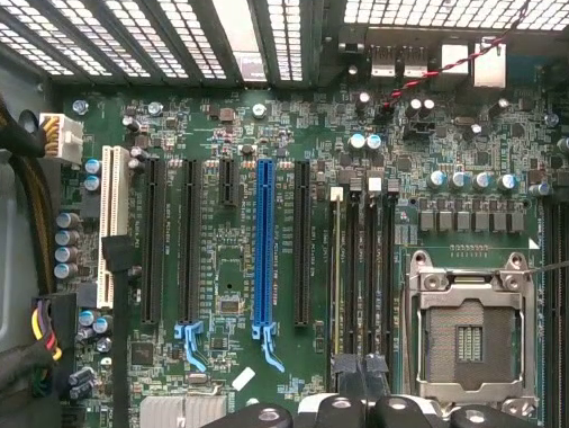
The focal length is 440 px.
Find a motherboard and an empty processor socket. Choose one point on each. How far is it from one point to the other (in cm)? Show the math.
Motherboard: pixel (253, 116), depth ≈ 25.3 cm
Empty processor socket: pixel (472, 336), depth ≈ 25.1 cm
Difference in the image plane ≈ 17.7 cm
Depth difference = 25.3 - 25.1 = 0.2 cm
Straight-line distance = √(difference in the image plane² + depth difference²) = √(17.7² + 0.2²) = 17.7 cm
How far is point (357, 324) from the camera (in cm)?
24.8
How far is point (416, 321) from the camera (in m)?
0.250
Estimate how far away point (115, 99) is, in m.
0.250
